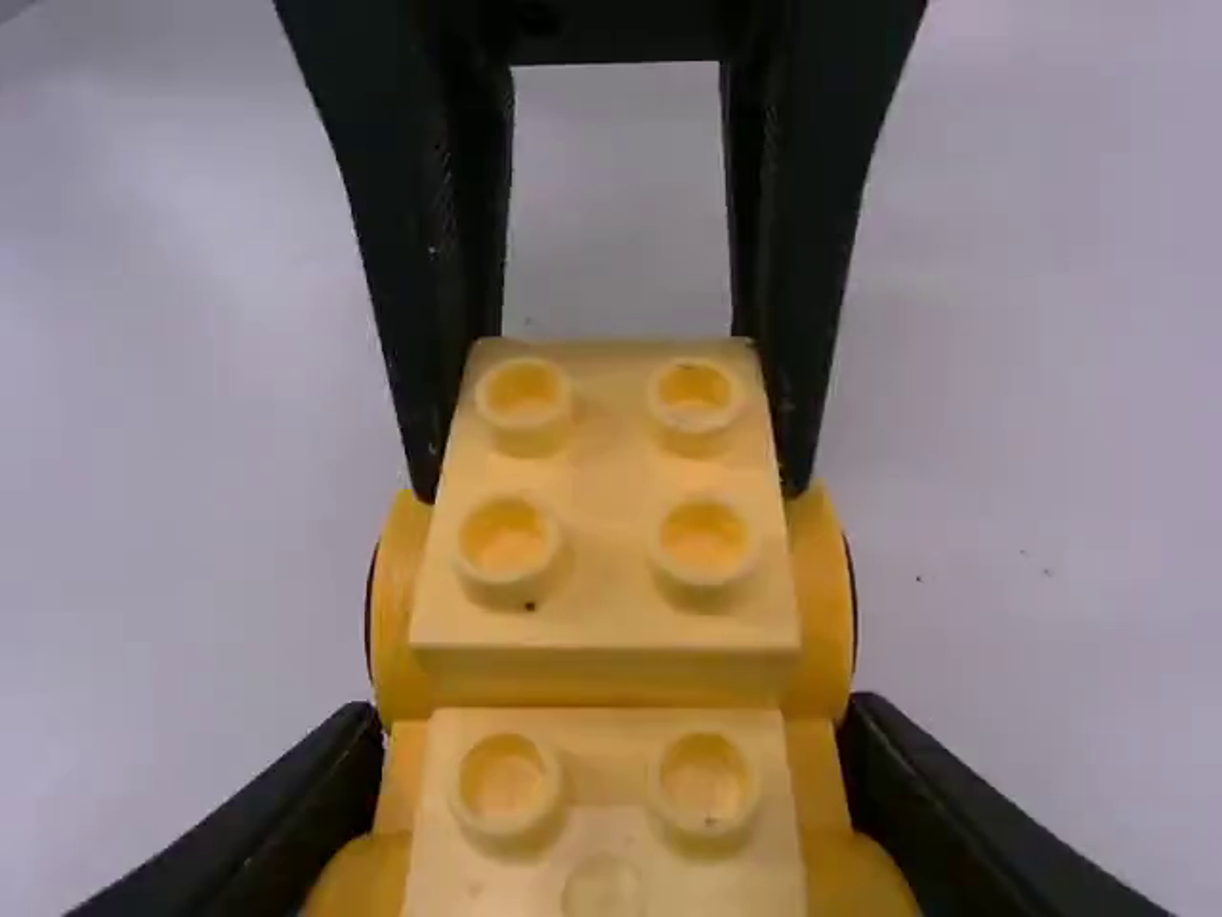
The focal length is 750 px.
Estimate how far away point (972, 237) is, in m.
0.181
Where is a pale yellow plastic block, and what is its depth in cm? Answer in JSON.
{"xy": [566, 812], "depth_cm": 6.2}
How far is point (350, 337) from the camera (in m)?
0.165
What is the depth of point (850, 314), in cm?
16.5
